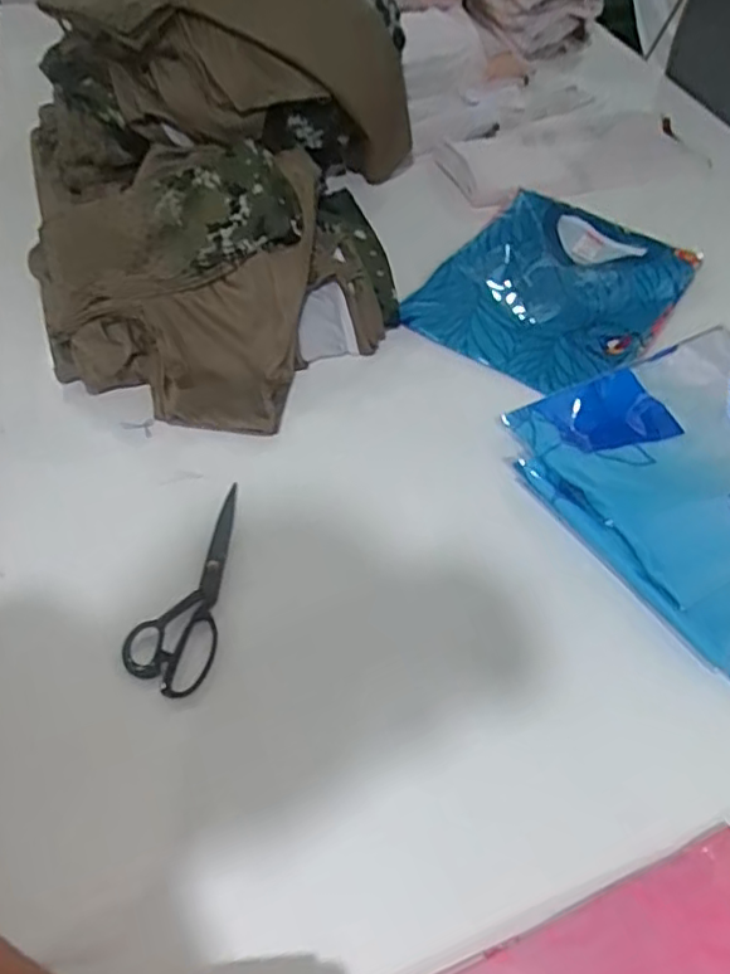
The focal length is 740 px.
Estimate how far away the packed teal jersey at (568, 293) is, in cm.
93.2
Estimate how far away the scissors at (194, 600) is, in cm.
67.6
